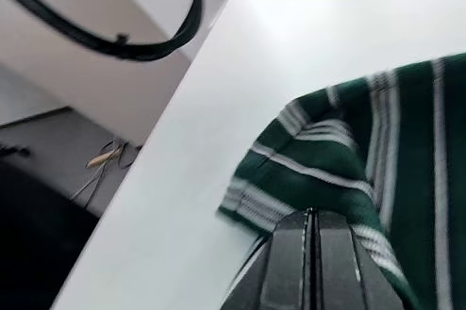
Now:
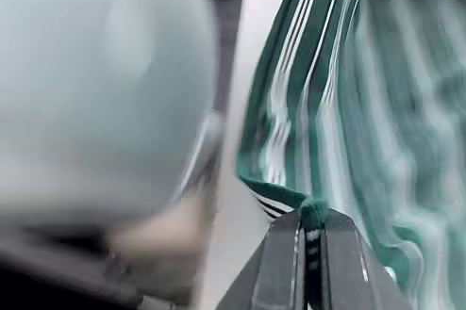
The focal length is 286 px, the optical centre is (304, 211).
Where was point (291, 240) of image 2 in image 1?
on the gripper
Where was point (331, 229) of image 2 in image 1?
on the gripper
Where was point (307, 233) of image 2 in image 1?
on the gripper
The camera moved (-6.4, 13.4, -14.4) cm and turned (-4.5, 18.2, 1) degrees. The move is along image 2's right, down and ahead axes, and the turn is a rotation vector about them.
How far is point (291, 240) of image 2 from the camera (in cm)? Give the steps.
Match in image 1: it moves with the camera, so can't triangulate
Depth ≈ 7.2 cm
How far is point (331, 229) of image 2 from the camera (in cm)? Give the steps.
Match in image 1: it moves with the camera, so can't triangulate
Depth ≈ 7.6 cm
